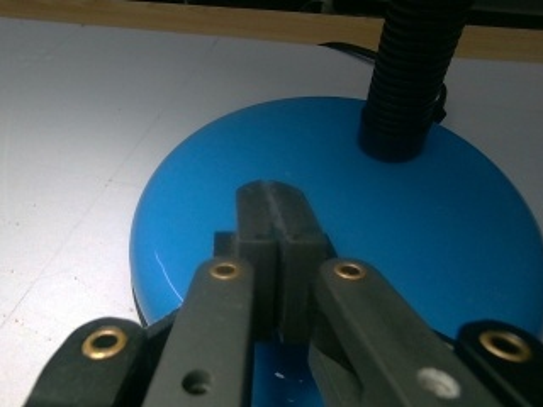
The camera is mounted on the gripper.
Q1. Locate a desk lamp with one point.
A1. (340, 229)

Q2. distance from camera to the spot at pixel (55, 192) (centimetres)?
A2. 16.4 cm

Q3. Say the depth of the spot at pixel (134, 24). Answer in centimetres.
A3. 31.4 cm

